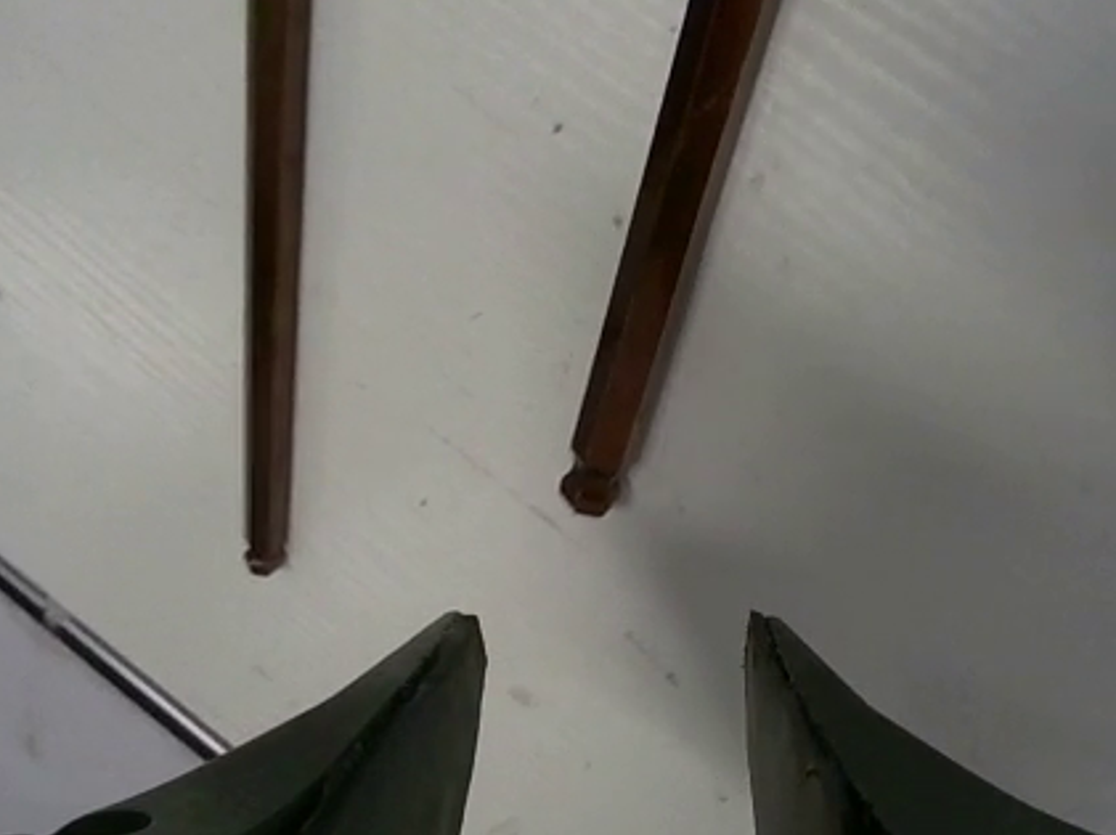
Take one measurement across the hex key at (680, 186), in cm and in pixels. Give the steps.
Physical size ~ 1.1 cm
Opposite edges: (644, 175), (715, 197)
Size in pixels = sqrt((715 - 644)**2 + (197 - 175)**2) = 74 px
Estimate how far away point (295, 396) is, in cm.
21.7
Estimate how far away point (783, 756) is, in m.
0.110
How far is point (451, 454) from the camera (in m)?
0.207
